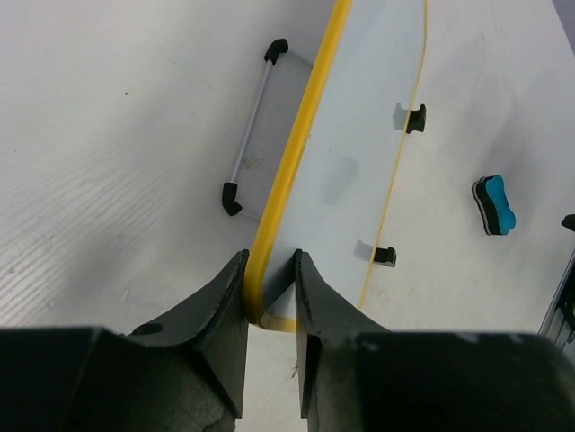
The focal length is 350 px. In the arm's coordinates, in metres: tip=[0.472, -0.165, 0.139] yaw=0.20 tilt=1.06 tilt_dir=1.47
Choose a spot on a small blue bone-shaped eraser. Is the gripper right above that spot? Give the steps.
Small blue bone-shaped eraser: pixel (488, 191)
Going straight down, the gripper lands at: (273, 260)
Error right in the image ≈ 0.336 m
Error up in the image ≈ 0.079 m
Image right, in the arm's axes = (cos(yaw), sin(yaw)) = (cos(0.20), sin(0.20)) = (0.980, 0.199)
Image up, in the arm's axes = (-sin(yaw), cos(yaw)) = (-0.199, 0.980)
Move = error right × image right + error up × image up = 0.336 × (0.980, 0.199) + 0.079 × (-0.199, 0.980) = (0.314, 0.144) m
New position = tip + move = (0.472, -0.165) + (0.314, 0.144) = (0.786, -0.021) m
Length of the move = √(0.314² + 0.144²) = 0.345 m
Lined up (within 0.02 m)? 0.345 ≥ 0.02, so no
